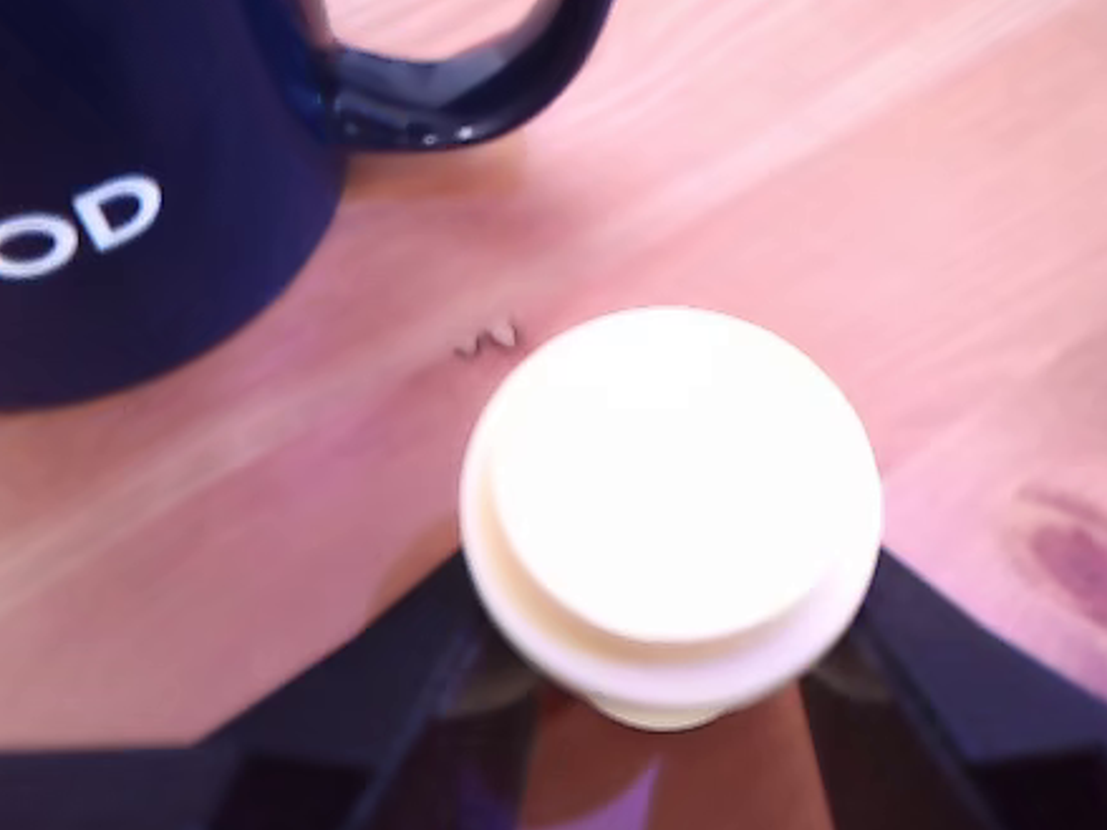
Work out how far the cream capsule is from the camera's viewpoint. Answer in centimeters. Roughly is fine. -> Estimated at 10 cm.
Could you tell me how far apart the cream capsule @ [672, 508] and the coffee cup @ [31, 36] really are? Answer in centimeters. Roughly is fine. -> roughly 7 cm
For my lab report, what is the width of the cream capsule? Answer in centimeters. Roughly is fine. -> Approximately 4 cm.
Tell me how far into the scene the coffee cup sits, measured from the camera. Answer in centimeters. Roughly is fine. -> About 10 cm.
